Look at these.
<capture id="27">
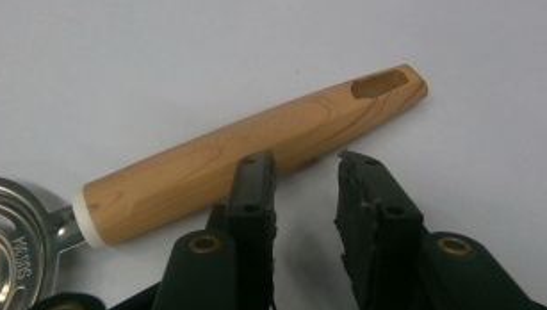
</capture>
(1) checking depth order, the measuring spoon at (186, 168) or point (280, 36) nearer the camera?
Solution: measuring spoon at (186, 168)
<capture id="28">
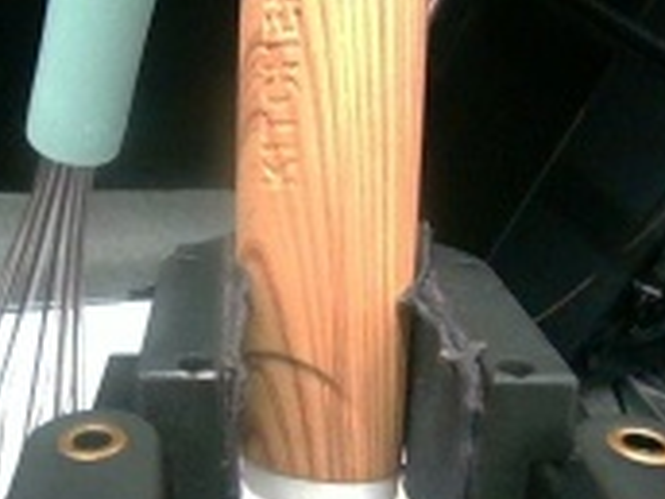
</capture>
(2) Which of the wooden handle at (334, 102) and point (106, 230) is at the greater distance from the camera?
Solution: point (106, 230)
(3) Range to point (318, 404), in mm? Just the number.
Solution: 94
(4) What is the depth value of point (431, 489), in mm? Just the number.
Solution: 88
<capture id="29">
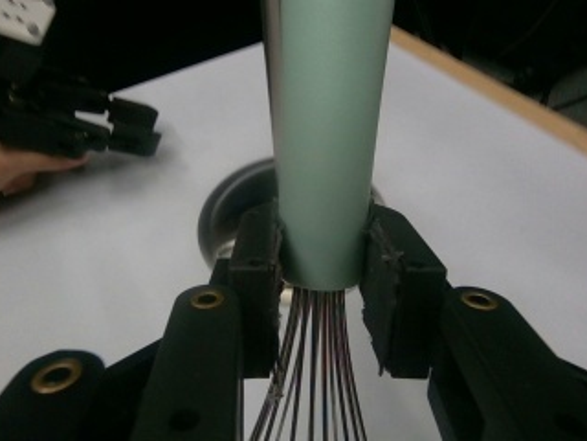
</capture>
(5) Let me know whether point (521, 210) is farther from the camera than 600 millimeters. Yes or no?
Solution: no
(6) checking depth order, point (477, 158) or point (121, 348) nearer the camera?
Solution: point (121, 348)
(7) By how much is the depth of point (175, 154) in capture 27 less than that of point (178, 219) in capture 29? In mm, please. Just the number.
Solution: 198
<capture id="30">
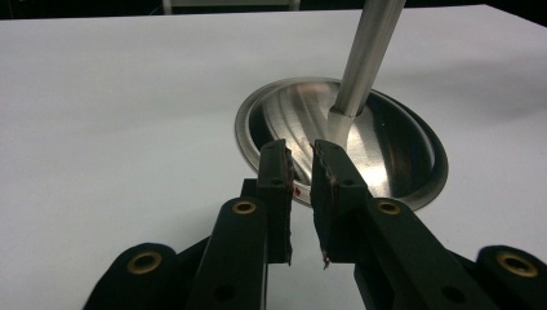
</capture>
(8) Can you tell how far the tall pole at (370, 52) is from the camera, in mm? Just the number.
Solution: 150
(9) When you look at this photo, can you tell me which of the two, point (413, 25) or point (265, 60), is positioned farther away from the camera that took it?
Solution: point (413, 25)
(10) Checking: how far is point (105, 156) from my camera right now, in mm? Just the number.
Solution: 158
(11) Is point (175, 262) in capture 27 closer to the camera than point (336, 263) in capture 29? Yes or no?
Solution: yes
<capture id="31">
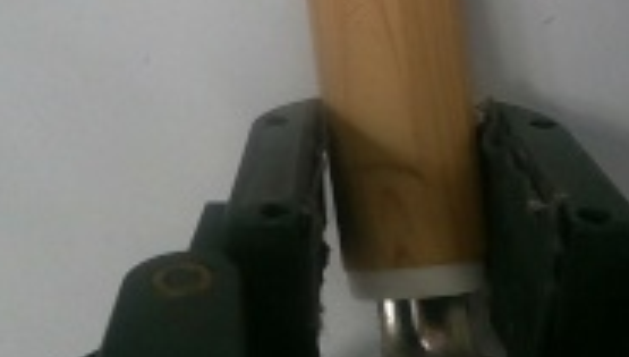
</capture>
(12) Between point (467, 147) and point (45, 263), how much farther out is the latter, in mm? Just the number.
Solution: 48
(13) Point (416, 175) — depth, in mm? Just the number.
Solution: 93
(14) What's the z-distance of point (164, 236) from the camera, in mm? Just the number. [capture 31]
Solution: 133
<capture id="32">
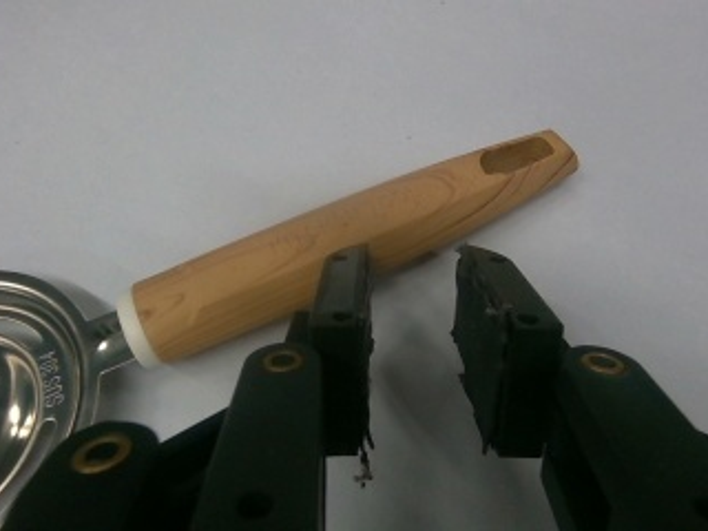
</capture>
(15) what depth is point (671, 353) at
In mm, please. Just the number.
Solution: 116
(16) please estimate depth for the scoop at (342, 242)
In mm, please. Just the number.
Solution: 114
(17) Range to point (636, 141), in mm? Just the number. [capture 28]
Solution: 1466
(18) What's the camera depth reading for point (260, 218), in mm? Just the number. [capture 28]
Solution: 97
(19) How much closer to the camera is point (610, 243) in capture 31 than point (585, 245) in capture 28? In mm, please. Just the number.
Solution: 1478
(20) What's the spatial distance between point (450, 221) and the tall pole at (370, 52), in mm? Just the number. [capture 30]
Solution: 102
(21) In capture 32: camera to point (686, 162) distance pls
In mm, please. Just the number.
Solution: 143
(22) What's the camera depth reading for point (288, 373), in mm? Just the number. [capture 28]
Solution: 95
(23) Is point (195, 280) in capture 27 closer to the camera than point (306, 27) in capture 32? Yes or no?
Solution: yes
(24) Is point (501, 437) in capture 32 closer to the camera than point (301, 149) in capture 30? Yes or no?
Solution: yes
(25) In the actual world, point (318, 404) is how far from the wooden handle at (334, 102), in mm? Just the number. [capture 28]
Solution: 34
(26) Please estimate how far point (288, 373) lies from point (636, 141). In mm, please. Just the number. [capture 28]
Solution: 1473
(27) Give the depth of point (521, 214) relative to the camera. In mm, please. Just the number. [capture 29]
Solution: 309
